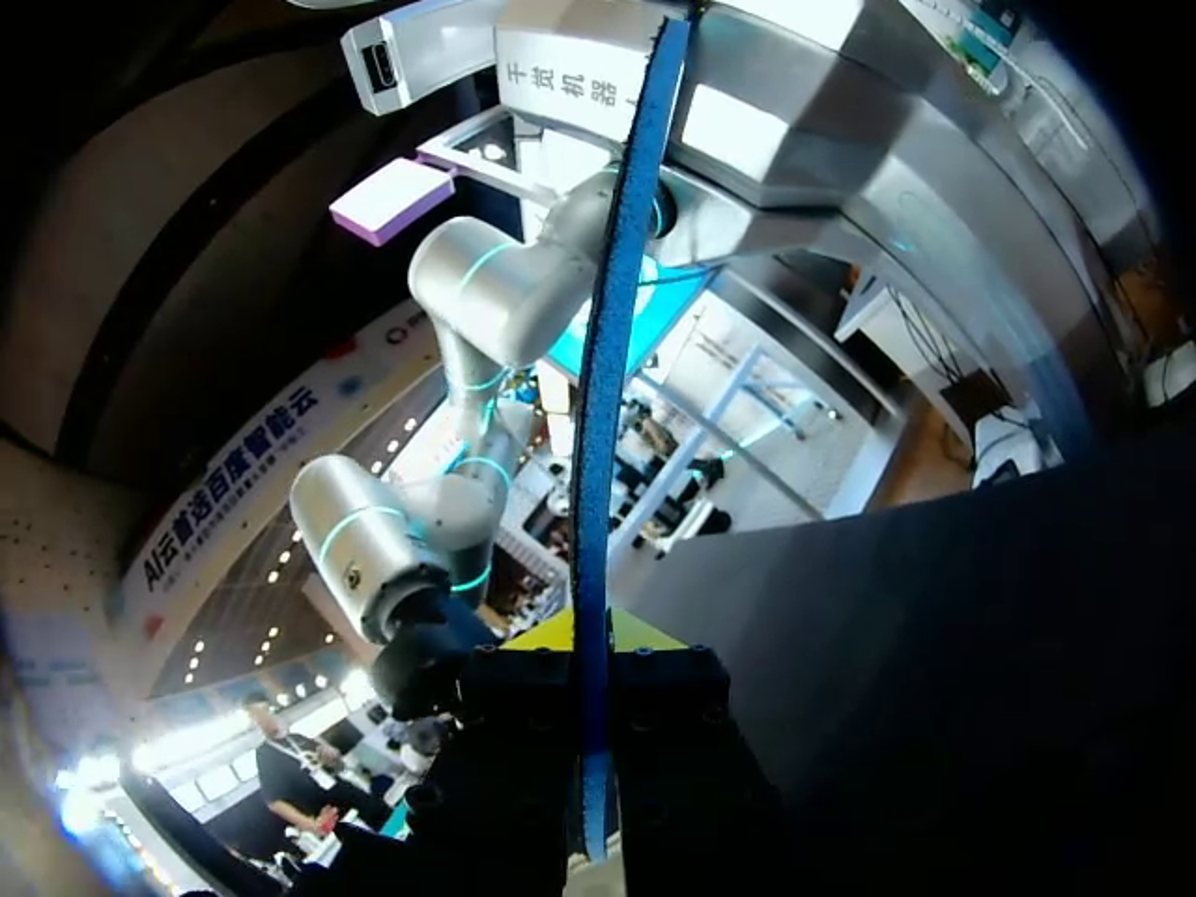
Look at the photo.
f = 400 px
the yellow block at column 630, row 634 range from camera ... 3.8 inches
